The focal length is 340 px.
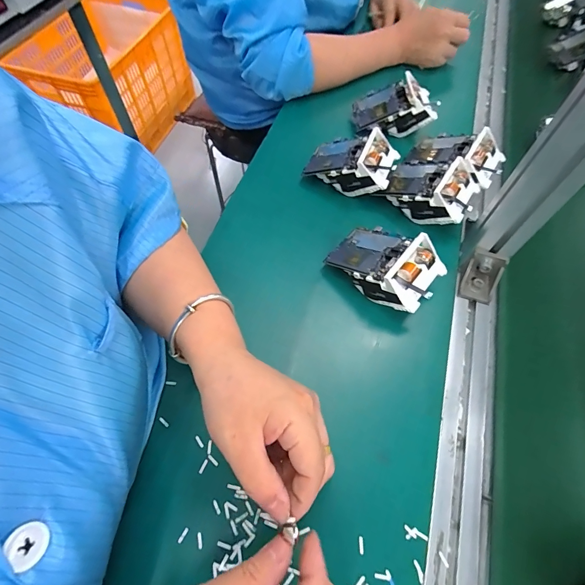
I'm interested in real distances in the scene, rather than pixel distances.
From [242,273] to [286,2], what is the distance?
0.395 m

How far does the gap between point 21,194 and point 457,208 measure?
0.410m

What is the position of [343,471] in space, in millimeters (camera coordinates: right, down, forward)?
(48, 167, 318)

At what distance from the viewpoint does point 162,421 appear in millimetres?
324

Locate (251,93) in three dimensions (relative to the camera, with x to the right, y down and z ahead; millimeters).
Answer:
(-87, -423, 724)

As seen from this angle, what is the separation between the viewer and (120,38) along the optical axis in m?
1.656

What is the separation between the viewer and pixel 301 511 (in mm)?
206

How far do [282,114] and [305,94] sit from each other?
4.9 cm

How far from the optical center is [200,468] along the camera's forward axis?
1.001 ft

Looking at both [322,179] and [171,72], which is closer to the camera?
[322,179]

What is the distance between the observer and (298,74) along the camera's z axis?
53.8 cm

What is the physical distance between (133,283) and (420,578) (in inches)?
12.94

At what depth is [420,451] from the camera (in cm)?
31.7

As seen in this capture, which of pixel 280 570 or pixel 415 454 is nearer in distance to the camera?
pixel 280 570

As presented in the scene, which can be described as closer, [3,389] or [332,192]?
[3,389]

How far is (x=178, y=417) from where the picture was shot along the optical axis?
327 millimetres

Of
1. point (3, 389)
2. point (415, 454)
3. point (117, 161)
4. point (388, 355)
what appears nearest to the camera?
point (3, 389)

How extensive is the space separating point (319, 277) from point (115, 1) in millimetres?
1948

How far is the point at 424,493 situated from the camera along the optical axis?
298 mm

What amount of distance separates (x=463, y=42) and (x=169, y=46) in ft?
4.623

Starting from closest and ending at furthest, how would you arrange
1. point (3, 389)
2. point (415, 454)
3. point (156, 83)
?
point (3, 389)
point (415, 454)
point (156, 83)

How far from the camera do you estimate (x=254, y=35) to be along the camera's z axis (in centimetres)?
50.3

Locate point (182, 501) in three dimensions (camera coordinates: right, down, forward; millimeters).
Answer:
(-94, 180, 293)
